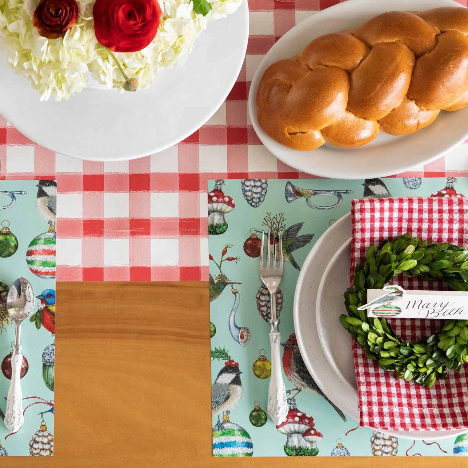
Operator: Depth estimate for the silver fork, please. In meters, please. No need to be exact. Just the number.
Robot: 0.69
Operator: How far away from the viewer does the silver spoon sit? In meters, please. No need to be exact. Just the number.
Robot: 0.70
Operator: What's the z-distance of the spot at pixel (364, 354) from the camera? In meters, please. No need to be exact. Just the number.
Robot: 0.66
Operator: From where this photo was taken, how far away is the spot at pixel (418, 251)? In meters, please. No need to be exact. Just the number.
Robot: 0.64
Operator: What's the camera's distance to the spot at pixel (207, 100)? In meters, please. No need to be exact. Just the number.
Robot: 0.62
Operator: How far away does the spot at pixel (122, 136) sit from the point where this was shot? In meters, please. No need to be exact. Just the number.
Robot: 0.62
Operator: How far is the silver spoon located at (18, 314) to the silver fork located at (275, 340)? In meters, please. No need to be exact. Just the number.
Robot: 0.27
